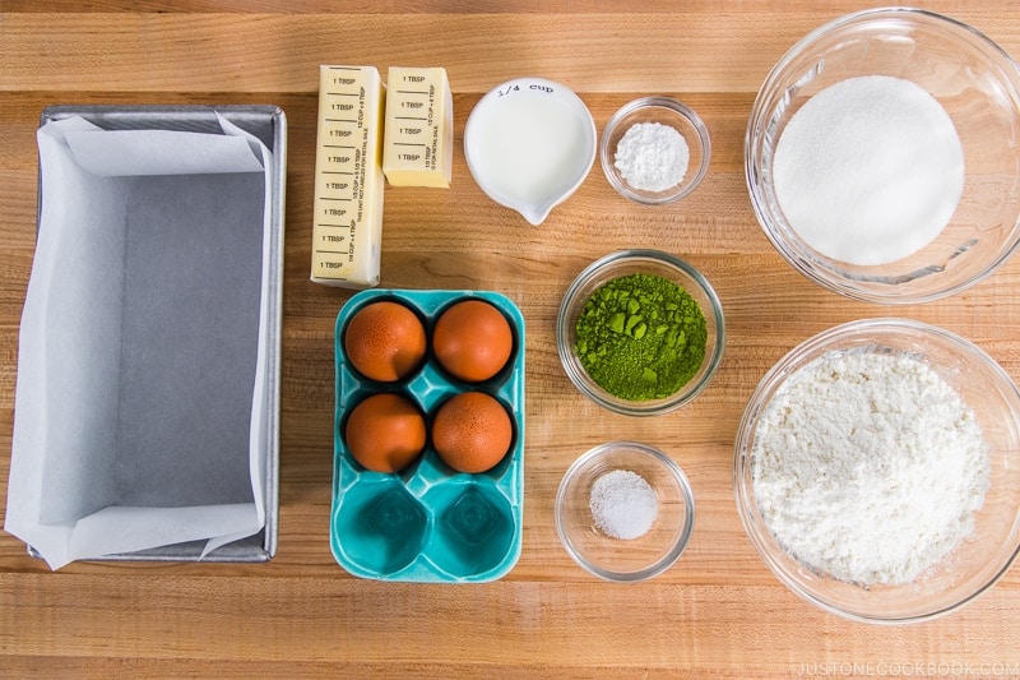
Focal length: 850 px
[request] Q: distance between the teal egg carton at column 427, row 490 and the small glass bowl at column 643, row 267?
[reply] About 17.5 cm.
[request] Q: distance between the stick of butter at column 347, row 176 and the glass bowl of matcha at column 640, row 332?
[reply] About 17.6 cm.
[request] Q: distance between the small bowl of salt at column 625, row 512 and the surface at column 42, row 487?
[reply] About 30.7 cm.
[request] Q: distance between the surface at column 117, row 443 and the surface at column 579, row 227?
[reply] About 29.2 cm.
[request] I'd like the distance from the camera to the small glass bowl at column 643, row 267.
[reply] About 48.1 cm.
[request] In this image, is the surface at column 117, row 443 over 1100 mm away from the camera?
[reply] No.
